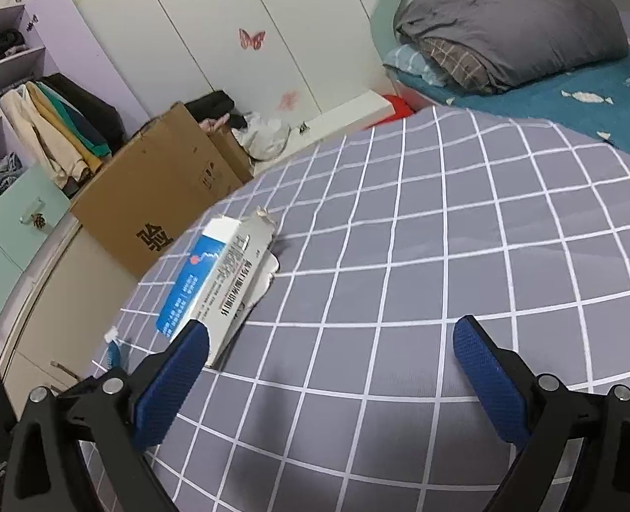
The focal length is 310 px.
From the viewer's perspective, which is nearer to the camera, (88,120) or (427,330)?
(427,330)

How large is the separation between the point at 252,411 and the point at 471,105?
921mm

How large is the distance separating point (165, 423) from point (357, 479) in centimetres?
8.1

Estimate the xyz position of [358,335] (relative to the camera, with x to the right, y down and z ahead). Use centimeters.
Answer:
(2.2, 4.1, 15.2)

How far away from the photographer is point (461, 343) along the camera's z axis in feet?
0.343

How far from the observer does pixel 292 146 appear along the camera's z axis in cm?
122.9

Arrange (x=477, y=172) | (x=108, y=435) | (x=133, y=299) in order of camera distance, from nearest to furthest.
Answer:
(x=108, y=435) → (x=477, y=172) → (x=133, y=299)

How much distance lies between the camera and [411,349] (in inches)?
5.22

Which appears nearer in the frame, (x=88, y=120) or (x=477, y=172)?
(x=477, y=172)

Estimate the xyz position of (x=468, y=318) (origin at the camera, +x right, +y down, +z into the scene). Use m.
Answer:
(0.058, 0.025, 0.104)

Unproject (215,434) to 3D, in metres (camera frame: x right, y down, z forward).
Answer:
(-0.058, 0.104, 0.149)

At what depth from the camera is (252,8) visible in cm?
98.7

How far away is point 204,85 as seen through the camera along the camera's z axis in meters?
1.202

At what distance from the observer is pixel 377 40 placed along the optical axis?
3.673 feet

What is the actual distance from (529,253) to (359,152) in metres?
0.186

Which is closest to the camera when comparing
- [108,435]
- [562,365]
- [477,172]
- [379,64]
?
[108,435]

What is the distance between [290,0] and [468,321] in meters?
1.434

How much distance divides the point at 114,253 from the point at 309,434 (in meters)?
1.055

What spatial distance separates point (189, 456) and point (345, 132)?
1177 millimetres

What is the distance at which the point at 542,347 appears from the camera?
0.098 metres

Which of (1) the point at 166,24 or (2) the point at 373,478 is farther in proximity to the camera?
(1) the point at 166,24

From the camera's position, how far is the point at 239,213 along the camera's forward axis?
310mm

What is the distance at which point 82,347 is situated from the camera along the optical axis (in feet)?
2.258
